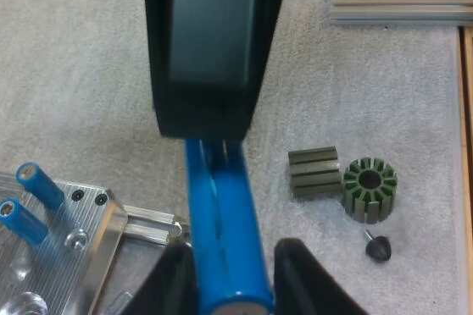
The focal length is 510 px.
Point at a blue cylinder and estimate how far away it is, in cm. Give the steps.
Position in the image: (30, 175)
Endpoints: (33, 193), (48, 177)
Apparent span = sqrt((48 - 33)^2 + (193 - 177)^2) = 22 px
Physical span: about 1.6 cm
Depth = focal length * physical span / apparent span = 510 * 1.6 / 22 = 37.1 cm
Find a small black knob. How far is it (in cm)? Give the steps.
Position in the image: (377, 249)
Endpoints: (378, 236), (378, 261)
Apparent span = 261 - 236 = 25 px
Physical span: about 1.8 cm
Depth = focal length * physical span / apparent span = 510 * 1.8 / 25 = 36.7 cm
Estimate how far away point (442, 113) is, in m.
0.465
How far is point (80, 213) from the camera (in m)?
0.416
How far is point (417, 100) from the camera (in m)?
0.478
